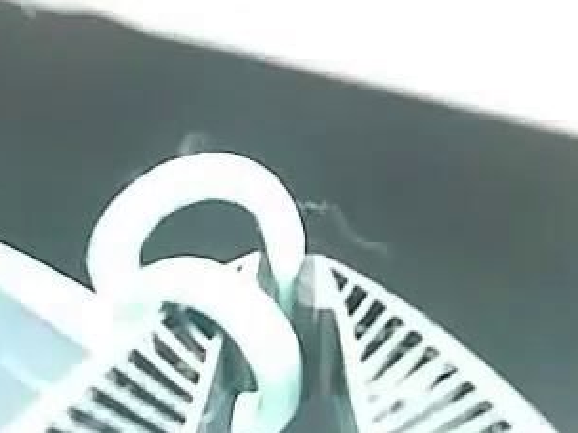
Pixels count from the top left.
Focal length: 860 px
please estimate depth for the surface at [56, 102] Approximately 54.3 cm.
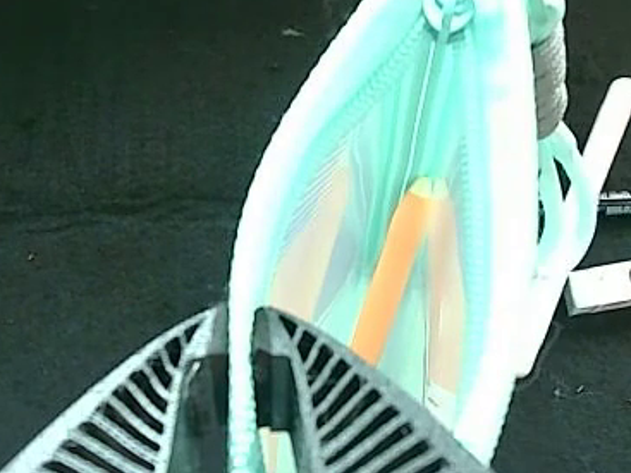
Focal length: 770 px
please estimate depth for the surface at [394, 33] Approximately 15.4 cm.
